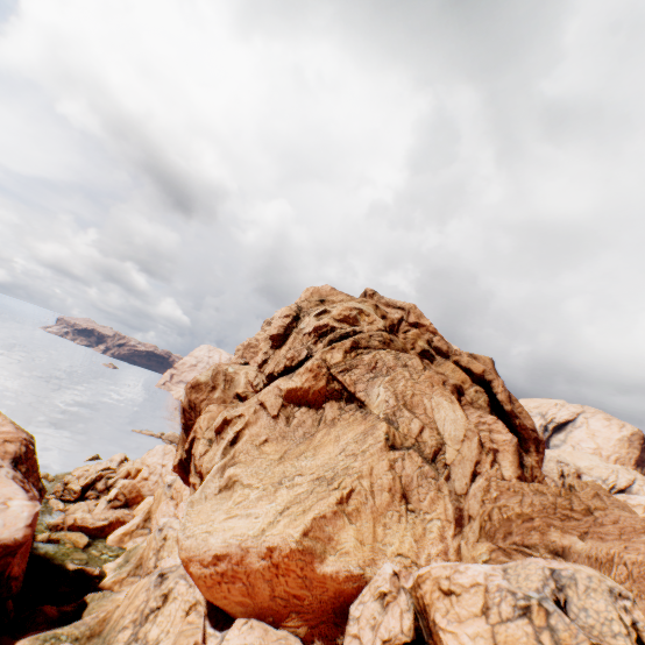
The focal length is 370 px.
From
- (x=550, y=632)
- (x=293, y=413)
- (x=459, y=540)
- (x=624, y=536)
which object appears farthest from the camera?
(x=293, y=413)

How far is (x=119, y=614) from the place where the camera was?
79.4ft

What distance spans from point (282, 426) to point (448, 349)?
62.4 ft

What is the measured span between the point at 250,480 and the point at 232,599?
20.7 ft

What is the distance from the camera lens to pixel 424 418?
28.4 m

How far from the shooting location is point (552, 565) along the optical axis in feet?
60.1

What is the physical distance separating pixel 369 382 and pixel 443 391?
647 centimetres

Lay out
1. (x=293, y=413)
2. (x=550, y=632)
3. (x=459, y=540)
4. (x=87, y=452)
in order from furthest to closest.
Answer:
(x=87, y=452)
(x=293, y=413)
(x=459, y=540)
(x=550, y=632)

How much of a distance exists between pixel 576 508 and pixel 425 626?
13.7 meters

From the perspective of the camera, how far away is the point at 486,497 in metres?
26.5

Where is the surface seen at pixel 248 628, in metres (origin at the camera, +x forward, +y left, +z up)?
(19.78, 3.96, -16.56)

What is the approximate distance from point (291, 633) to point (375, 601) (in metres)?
5.25

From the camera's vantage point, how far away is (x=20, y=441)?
99.1 feet

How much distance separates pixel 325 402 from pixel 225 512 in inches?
409

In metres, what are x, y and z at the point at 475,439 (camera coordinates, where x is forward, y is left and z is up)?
(29.13, -12.02, -9.39)

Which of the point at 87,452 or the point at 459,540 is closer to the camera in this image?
the point at 459,540

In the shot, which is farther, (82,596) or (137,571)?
(137,571)

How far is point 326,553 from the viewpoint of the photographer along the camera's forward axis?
819 inches

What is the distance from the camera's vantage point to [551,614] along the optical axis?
618 inches

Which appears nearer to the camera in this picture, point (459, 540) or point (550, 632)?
point (550, 632)

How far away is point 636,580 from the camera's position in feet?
57.9

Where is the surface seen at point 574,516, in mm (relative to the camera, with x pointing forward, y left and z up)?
(23533, -16015, -12479)

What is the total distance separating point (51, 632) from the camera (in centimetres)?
2316
